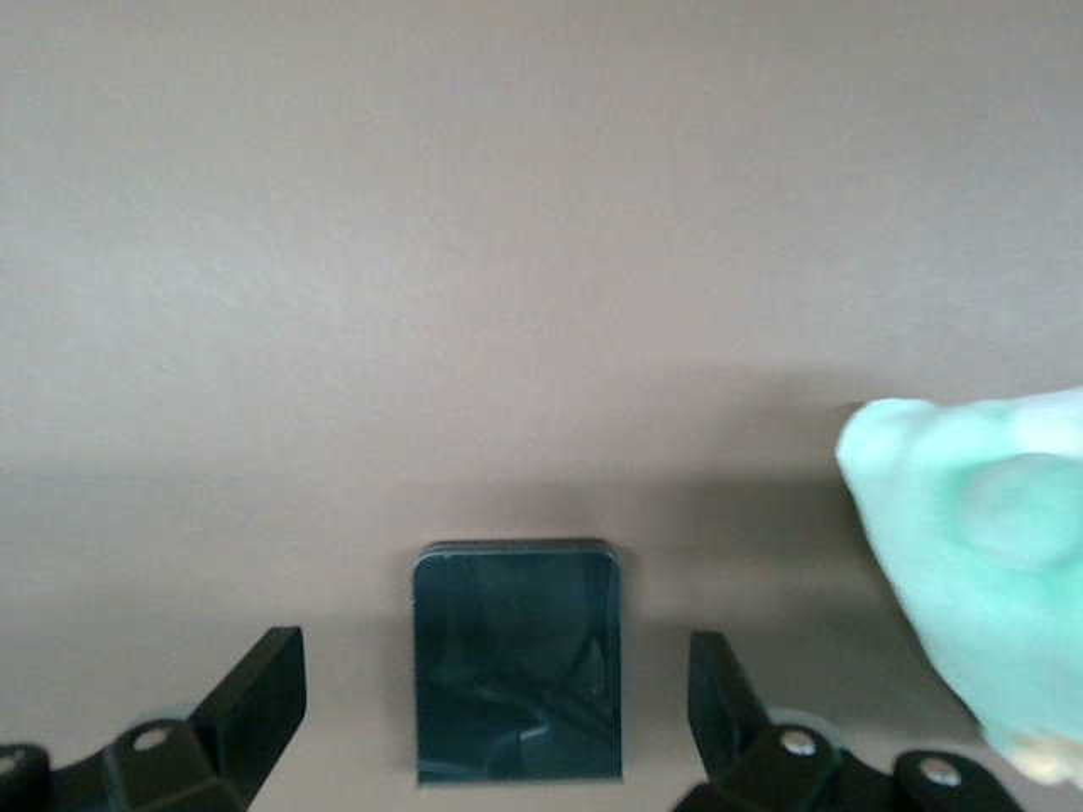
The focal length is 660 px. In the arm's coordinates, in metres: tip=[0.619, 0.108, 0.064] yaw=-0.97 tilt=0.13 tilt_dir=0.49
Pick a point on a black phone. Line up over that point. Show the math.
Black phone: at (516, 660)
Going straight down, the gripper lands at: (510, 584)
Offset right in the picture ≈ 0.002 m
Offset up in the picture ≈ -0.027 m
Picture right, in the arm's axes = (cos(yaw), sin(yaw)) = (cos(-0.97), sin(-0.97)) = (0.565, -0.825)
Picture up, in the arm's axes = (-sin(yaw), cos(yaw)) = (0.825, 0.565)
Move = offset right × picture right + offset up × picture up = 0.002 × (0.565, -0.825) + (-0.027) × (0.825, 0.565) = (-0.021, -0.017) m
New position = tip + move = (0.619, 0.108) + (-0.021, -0.017) = (0.598, 0.091) m
Length of the move = √((-0.021)² + (-0.017)²) = 0.027 m
Lined up before the move (within 0.02 m)? 0.027 ≥ 0.02, so no
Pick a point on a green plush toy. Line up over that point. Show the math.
Green plush toy: at (984, 559)
Going straight down, the gripper lands at: (510, 584)
Offset right in the picture ≈ 0.124 m
Offset up in the picture ≈ 0.019 m
Picture right, in the arm's axes = (cos(yaw), sin(yaw)) = (cos(-0.97), sin(-0.97)) = (0.565, -0.825)
Picture up, in the arm's axes = (-sin(yaw), cos(yaw)) = (0.825, 0.565)
Move = offset right × picture right + offset up × picture up = 0.124 × (0.565, -0.825) + 0.019 × (0.825, 0.565) = (0.086, -0.092) m
New position = tip + move = (0.619, 0.108) + (0.086, -0.092) = (0.705, 0.016) m
Length of the move = √(0.086² + (-0.092)²) = 0.126 m
Lined up before the move (within 0.02 m)? 0.126 ≥ 0.02, so no
